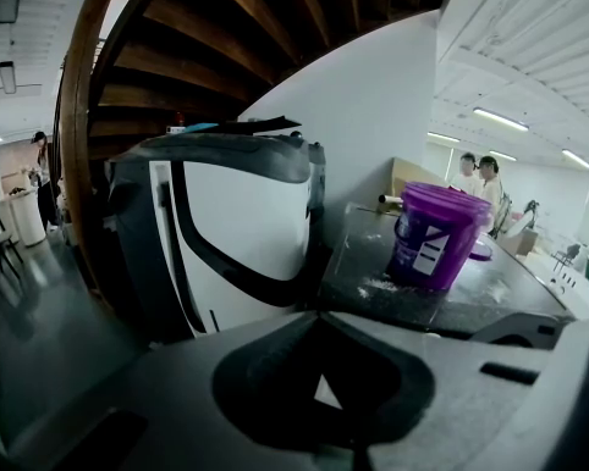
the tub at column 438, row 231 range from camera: 22.7 centimeters
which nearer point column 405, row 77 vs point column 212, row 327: point column 212, row 327
